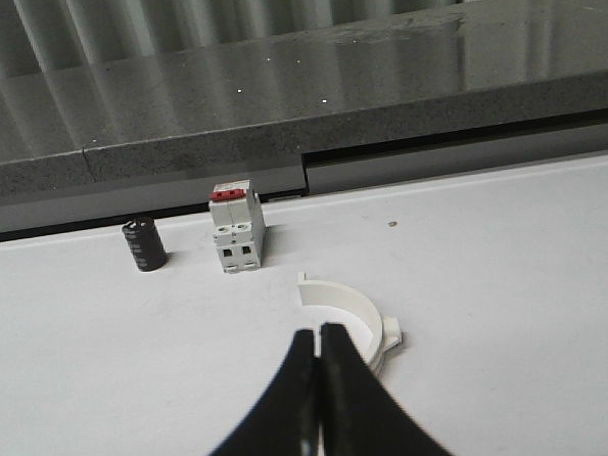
* **the switch block at [236, 228] axial distance ahead of gripper:** 32.5 centimeters
* **the switch block at [236, 228] left/right of gripper:** Left
